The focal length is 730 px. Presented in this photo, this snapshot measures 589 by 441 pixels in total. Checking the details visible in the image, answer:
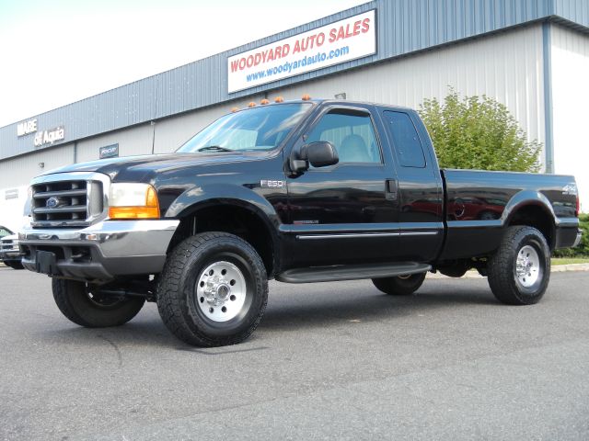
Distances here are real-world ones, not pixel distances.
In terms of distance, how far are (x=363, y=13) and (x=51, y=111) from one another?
25.6 meters

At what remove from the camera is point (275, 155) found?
246 inches

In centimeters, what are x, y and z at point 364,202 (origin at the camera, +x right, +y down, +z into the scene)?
(65, -17, 677)

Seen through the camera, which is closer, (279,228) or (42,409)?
(42,409)

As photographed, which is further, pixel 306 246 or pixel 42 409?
pixel 306 246

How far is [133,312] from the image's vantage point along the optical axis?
698cm

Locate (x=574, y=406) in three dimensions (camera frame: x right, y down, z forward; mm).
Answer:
(1545, 1027, 4016)

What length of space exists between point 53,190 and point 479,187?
4.39 metres

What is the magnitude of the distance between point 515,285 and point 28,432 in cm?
591

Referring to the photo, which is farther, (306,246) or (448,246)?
(448,246)

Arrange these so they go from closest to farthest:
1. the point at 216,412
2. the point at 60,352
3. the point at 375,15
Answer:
1. the point at 216,412
2. the point at 60,352
3. the point at 375,15

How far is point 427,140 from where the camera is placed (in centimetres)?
773

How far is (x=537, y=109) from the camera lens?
1900cm

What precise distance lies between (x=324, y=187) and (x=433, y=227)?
59.7 inches

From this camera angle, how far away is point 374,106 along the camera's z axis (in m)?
7.37

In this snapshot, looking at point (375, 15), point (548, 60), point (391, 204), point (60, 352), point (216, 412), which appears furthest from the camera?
point (375, 15)

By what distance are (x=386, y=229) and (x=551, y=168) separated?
1317 centimetres

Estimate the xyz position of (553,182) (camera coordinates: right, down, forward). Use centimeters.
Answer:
(310, -46, 872)

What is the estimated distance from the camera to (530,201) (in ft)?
27.4

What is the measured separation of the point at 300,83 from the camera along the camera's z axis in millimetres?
26203

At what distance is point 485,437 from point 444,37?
18.9 meters

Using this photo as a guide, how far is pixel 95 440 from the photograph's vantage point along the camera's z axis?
3.39m

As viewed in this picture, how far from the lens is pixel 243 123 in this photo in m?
7.09
